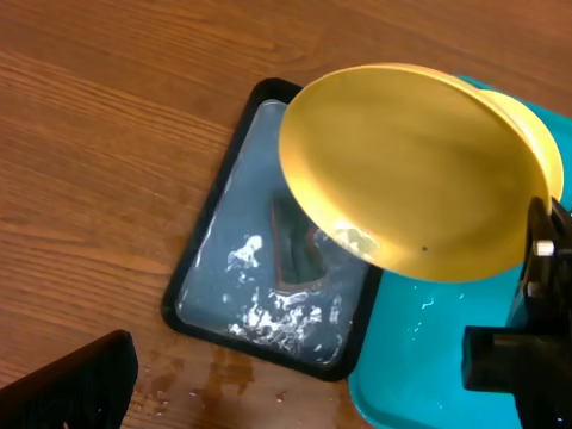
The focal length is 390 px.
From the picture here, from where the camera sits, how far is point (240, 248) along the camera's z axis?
39.9 centimetres

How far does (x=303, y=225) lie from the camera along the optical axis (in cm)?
40.7

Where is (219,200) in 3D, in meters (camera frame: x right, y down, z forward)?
(-0.067, -0.014, 0.407)

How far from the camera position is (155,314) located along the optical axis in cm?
38.4

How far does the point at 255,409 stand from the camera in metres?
0.373

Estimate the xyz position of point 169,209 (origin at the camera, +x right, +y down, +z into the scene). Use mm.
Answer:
(-117, -5, 408)

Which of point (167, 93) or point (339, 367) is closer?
point (339, 367)

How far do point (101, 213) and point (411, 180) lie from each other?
11.90 inches

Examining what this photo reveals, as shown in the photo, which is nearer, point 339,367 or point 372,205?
point 372,205

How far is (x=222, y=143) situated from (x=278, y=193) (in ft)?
0.272

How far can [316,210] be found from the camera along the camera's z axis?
31.7 cm

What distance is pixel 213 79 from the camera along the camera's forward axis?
445 mm

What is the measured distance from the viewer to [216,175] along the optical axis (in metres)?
0.406

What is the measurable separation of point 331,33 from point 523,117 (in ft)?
0.842

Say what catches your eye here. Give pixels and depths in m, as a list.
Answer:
- small dark-rimmed tray (241, 243): 0.400 m

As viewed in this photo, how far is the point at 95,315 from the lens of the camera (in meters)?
0.380

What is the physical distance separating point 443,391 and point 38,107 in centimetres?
51.1

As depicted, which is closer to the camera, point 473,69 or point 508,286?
point 508,286
